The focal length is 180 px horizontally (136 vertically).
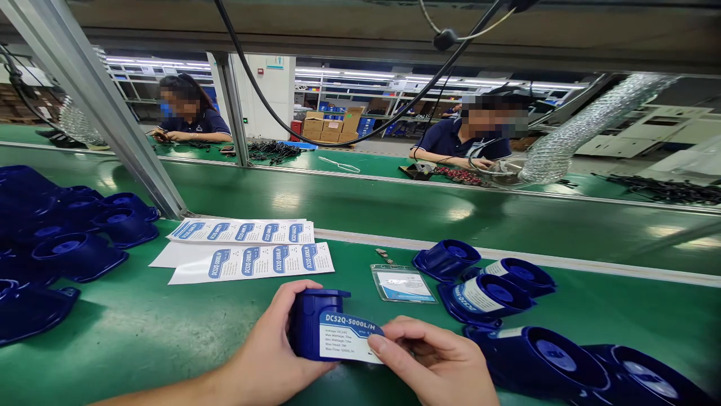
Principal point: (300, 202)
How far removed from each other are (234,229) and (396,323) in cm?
35.3

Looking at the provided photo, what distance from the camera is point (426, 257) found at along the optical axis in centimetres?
36.5

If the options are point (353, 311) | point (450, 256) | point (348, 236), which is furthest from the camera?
point (348, 236)

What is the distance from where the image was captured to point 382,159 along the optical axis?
1030 millimetres

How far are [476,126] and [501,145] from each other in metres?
0.299

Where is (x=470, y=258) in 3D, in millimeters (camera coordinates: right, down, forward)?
(301, 132, 313)

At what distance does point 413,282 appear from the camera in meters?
0.334

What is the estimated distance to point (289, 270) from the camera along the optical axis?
336 millimetres

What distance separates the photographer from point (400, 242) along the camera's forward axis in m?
0.433

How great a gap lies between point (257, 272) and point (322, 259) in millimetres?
129

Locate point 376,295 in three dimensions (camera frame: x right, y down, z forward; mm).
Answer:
(131, 214, 306)

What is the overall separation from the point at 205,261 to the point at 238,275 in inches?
3.12

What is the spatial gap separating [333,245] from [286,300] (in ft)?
0.680

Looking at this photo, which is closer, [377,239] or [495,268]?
[495,268]

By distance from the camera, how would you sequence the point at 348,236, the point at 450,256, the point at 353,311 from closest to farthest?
the point at 353,311 → the point at 450,256 → the point at 348,236

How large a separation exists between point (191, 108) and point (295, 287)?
1.337 meters

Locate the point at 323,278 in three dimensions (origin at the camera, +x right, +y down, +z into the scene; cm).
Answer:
(4.2, 18.7, 32.7)

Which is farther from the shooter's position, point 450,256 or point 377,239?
point 377,239

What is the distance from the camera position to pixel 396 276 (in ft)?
1.122

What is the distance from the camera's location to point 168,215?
17.57 inches

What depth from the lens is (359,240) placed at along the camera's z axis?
0.427 m

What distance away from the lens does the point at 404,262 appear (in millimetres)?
371
